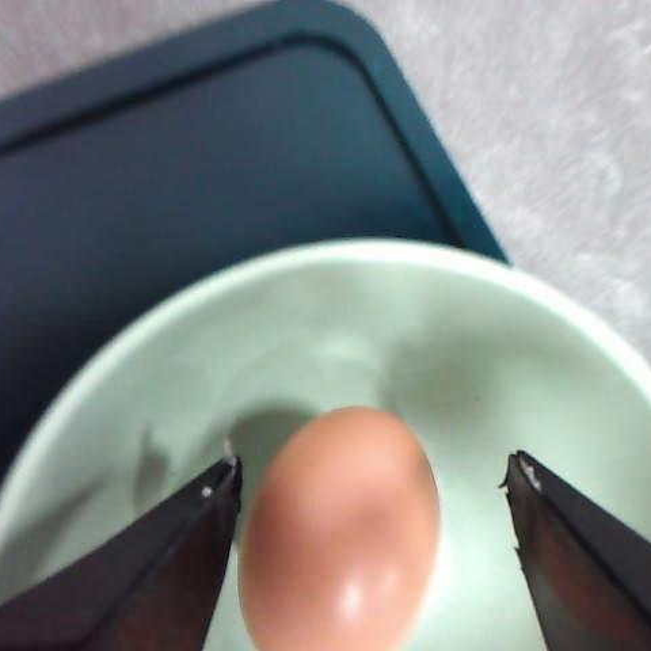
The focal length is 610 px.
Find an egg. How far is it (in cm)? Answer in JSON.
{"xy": [341, 529], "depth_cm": 11.5}
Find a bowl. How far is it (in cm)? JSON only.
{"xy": [437, 335], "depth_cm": 14.4}
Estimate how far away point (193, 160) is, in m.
0.173
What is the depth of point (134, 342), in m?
0.113
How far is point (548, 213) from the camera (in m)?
0.194
